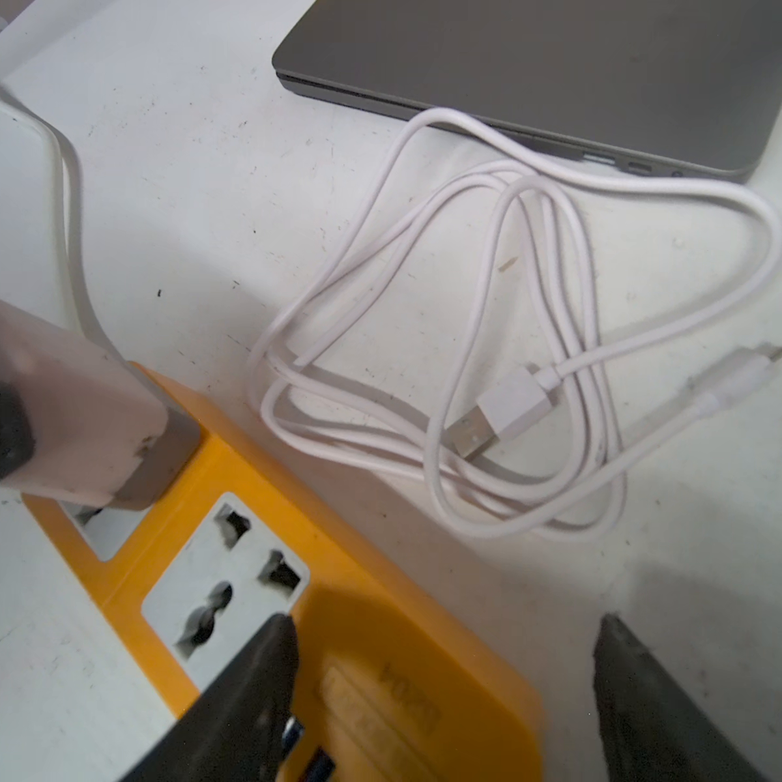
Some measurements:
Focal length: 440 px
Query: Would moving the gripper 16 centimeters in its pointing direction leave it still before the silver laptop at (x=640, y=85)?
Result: nope
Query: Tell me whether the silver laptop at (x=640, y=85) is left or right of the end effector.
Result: Should be right.
